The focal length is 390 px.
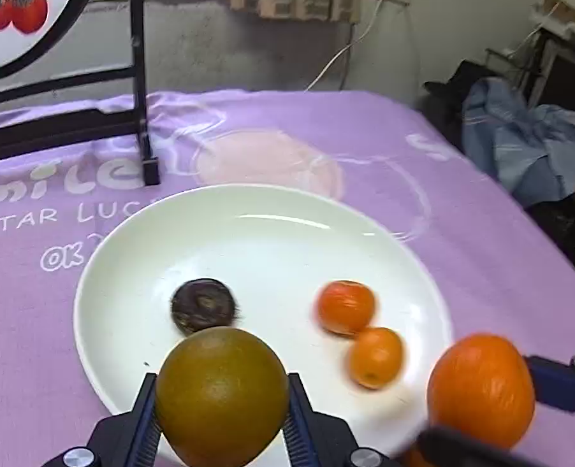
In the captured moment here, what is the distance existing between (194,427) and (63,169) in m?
0.391

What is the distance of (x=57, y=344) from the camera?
226mm

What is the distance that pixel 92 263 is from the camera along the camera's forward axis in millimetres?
243

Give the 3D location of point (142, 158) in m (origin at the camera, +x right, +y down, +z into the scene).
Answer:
(-0.149, -0.083, 0.388)

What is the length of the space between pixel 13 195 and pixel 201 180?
0.202 meters

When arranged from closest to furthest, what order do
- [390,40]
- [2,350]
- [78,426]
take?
[78,426] → [2,350] → [390,40]

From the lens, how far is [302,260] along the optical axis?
323 millimetres

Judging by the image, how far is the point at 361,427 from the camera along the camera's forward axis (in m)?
0.215

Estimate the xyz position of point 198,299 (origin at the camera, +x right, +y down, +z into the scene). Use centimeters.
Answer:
(-5.7, 4.2, 24.5)

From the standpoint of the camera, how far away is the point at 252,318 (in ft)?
0.882

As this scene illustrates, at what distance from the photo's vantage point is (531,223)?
46.1 cm

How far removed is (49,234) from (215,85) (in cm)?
87.7

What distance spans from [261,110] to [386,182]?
0.672 ft

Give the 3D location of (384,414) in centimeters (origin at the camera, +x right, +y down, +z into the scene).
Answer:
(6.5, 11.0, 22.1)

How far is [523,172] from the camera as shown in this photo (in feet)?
2.963

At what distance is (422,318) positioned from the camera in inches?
10.85

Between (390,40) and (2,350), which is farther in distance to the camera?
(390,40)

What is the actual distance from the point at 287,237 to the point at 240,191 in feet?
0.192

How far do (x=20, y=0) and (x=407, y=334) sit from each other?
44.8 cm

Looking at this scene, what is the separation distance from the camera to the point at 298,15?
2.721 ft

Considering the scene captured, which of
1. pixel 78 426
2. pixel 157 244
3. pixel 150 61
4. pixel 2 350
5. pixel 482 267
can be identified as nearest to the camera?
pixel 78 426

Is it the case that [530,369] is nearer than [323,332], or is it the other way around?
[530,369]
